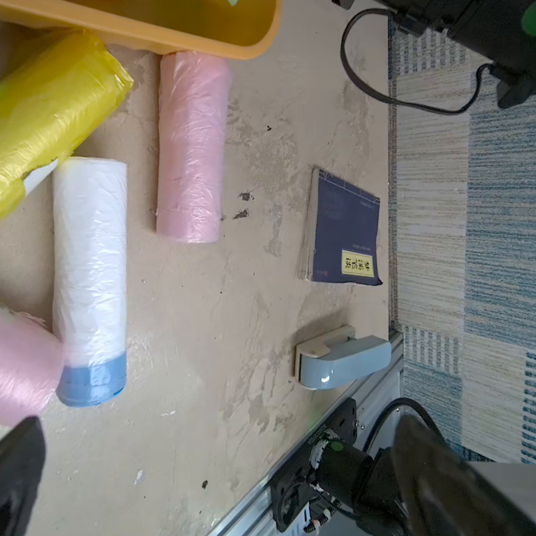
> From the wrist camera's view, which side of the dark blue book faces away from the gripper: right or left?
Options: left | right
right
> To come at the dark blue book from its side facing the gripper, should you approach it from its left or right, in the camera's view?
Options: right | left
left
